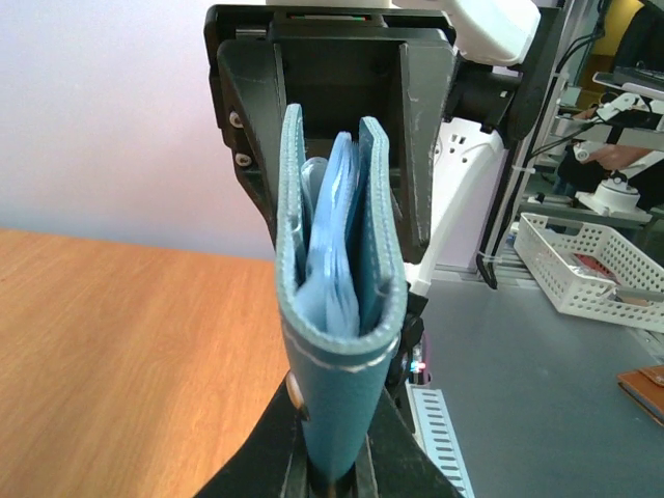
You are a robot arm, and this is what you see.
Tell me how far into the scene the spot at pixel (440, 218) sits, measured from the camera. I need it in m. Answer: 0.430 m
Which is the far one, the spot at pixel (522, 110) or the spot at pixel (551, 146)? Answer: the spot at pixel (551, 146)
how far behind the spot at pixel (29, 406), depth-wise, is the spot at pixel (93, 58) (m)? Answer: 0.212 m
